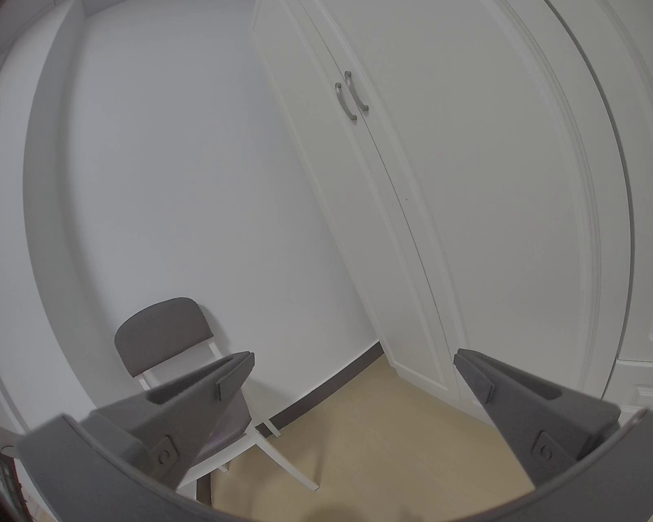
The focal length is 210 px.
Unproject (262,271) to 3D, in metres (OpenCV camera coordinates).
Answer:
(-0.277, 0.046, 0.904)

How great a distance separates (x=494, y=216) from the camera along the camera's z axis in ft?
0.877

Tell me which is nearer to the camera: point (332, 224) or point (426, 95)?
point (426, 95)

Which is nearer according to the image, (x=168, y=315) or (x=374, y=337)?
(x=168, y=315)

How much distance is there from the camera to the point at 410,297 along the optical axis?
56.0 centimetres

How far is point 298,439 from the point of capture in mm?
803

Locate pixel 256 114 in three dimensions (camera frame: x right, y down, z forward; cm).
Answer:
(-35.9, -70.0, 87.4)

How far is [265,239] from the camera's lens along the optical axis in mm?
912

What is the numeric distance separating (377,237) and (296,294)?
53.0cm

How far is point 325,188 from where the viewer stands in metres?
0.687

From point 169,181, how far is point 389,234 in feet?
2.922

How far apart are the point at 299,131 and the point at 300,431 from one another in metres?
1.266

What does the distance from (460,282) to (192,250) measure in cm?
92.3

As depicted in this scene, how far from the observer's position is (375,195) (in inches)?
19.56

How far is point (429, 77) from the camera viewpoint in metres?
0.240

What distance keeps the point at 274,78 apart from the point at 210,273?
80.6 cm

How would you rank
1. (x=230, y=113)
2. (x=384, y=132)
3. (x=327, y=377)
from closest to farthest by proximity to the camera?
(x=384, y=132), (x=230, y=113), (x=327, y=377)

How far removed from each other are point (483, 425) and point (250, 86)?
5.771 feet

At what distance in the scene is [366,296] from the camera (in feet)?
2.613

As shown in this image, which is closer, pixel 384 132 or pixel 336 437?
pixel 384 132

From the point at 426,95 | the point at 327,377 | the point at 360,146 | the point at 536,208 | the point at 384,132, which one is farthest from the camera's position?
the point at 327,377

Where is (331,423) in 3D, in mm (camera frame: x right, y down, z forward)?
(5, 745, 832)

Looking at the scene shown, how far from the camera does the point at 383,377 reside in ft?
3.186
